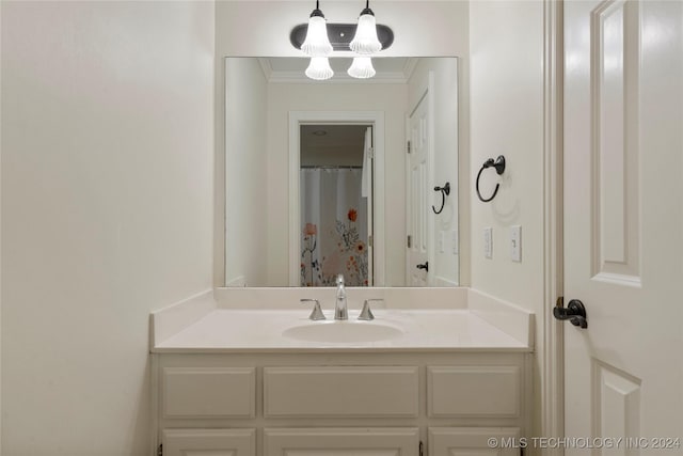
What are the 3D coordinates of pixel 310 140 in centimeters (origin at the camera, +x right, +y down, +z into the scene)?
(-14, -39, 183)

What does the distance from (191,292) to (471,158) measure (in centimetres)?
125

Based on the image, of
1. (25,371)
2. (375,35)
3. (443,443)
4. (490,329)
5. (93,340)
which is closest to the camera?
(25,371)

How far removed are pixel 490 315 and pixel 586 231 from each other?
23.9 inches

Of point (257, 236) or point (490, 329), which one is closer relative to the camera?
point (490, 329)

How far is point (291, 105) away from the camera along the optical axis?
5.99 feet

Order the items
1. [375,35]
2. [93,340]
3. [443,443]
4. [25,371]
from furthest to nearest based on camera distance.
[375,35] → [443,443] → [93,340] → [25,371]

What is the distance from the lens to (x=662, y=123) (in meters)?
0.76

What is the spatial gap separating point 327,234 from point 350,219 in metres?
0.12

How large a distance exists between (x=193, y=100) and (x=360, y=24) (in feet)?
2.47

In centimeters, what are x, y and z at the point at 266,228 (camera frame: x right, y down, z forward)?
(-34, 0, 185)

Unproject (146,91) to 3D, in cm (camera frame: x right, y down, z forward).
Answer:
(-54, -38, 115)

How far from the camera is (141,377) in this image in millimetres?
1142

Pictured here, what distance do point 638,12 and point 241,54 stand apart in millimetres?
1456

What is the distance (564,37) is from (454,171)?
2.51ft

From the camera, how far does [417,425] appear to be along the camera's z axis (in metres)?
1.20

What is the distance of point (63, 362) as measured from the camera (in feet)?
2.65

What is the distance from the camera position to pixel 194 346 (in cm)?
121

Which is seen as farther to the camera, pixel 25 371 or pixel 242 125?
pixel 242 125

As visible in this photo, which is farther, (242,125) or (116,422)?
(242,125)

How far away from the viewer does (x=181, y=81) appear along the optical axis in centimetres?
142

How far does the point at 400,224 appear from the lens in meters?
1.83

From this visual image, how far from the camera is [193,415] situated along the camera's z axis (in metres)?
1.19
